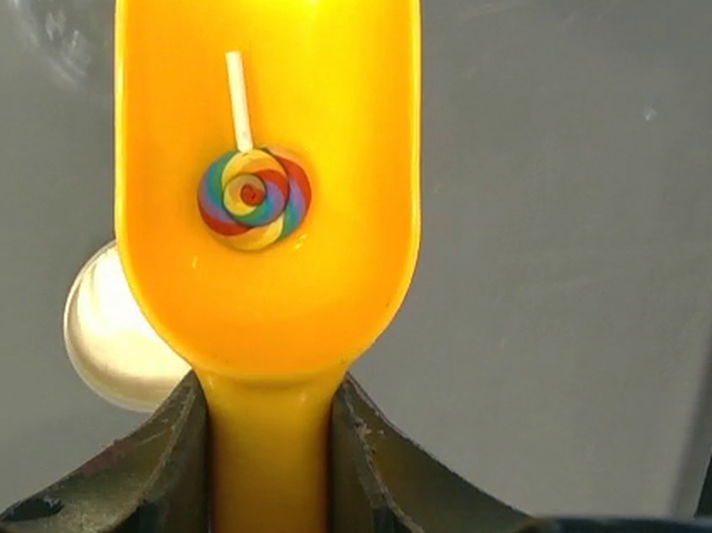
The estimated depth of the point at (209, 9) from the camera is 4.3 inches.
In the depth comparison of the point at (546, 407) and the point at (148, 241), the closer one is the point at (148, 241).
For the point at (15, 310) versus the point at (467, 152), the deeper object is the point at (467, 152).
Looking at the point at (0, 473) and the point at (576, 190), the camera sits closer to the point at (0, 473).
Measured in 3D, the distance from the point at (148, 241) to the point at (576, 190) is 11.3 inches.
